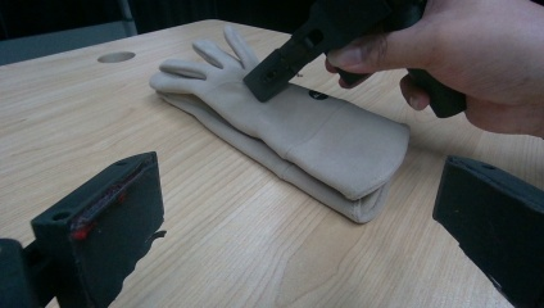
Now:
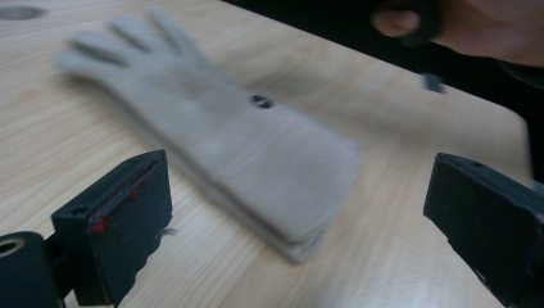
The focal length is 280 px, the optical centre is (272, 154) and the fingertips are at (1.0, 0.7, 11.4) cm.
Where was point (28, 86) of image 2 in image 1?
[130, 106]
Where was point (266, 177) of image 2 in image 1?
[326, 151]
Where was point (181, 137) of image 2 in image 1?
[254, 126]
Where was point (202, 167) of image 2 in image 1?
[272, 147]
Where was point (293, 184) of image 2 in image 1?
[350, 154]
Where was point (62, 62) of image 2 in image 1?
[153, 83]
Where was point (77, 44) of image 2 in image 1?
[164, 68]
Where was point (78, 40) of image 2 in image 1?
[165, 64]
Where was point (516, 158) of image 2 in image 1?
out of view
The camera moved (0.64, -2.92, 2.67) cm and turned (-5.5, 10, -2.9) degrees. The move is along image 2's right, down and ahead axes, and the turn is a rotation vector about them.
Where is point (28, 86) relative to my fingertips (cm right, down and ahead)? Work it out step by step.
Same point in image 1: (130, 106)
Lens distortion: small
Without the rotation = (130, 106) rotated by (5.5, -10, 2.9) degrees = (61, 61)
Shift in x = 61 − 28 = 33 px
Pixels from centre = 61 − 272 = -211 px
Depth = (focal length × move right − pixels from centre × move ahead) / shift = (280 × 0.64 − (-211) × 2.67) / 33 = (179.2 − (-563.37)) / 33 = 742.57 / 33 = 22.5 cm
Right of the camera ≈ -19.8 cm
Down from the camera ≈ -5.5 cm
From the fingertips = (right, down, depth) − fingertips = (-19.8, -5.5, 22.5) − (1.0, 0.7, 11.4) = (-20.8, -6.2, 11.1) cm
Between the fingers? no
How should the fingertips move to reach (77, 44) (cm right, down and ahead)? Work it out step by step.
Same point in image 1: (164, 68)
Lens distortion: small
Without the rotation = (164, 68) rotated by (5.5, -10, 2.9) degrees = (104, 21)
Shift in x = 104 − 77 = 27 px
Pixels from centre = 104 − 272 = -168 px
Depth = (focal length × move right − pixels from centre × move ahead) / shift = (280 × 0.64 − (-168) × 2.67) / 27 = (179.2 − (-448.56)) / 27 = 627.76 / 27 = 23.3 cm
Right of the camera ≈ -16.4 cm
Down from the camera ≈ -9.3 cm
From the fingertips = (right, down, depth) − fingertips = (-16.4, -9.3, 23.3) − (1.0, 0.7, 11.4) = (-17.4, -10.0, 11.9) cm
Between the fingers? no
